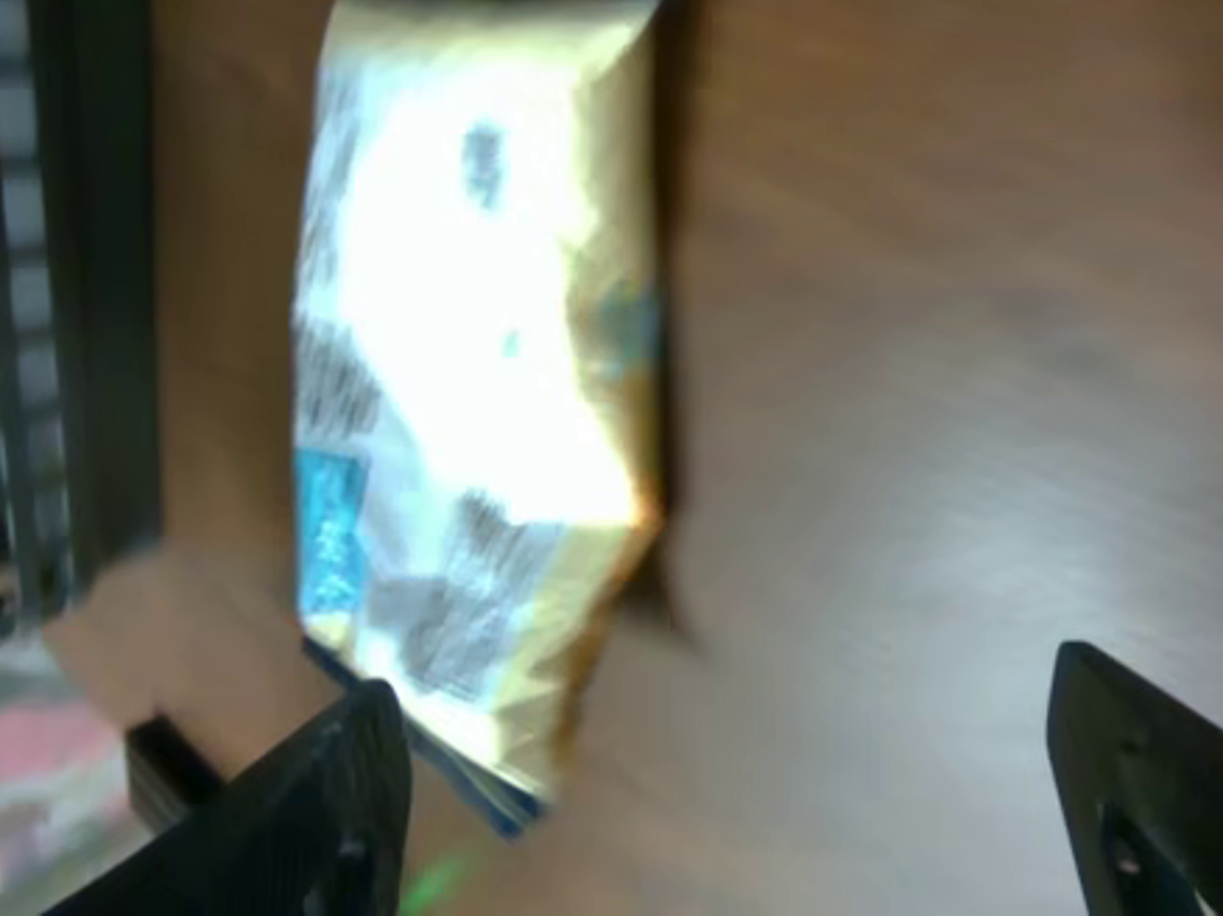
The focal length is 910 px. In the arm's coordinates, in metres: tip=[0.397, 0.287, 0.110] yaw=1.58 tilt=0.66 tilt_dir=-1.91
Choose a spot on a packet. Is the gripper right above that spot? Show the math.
Packet: pixel (478, 473)
Where the gripper would land: (1048, 477)
Error right in the picture ≈ -0.150 m
Error up in the picture ≈ -0.019 m
Picture right, in the arm's axes = (cos(yaw), sin(yaw)) = (cos(1.58), sin(1.58)) = (-0.009, 1.000)
Picture up, in the arm's axes = (-sin(yaw), cos(yaw)) = (-1.000, -0.009)
Move = error right * picture right + error up * picture up = -0.150 * (-0.009, 1.000) + (-0.019) * (-1.000, -0.009) = (0.020, -0.150) m
New position = tip + move = (0.397, 0.287) + (0.020, -0.150) = (0.417, 0.137) m
Distance to move = sqrt(0.020^2 + (-0.150)^2) = 0.151 m
Lined up (within 0.02 m)? 0.151 >= 0.02, so no
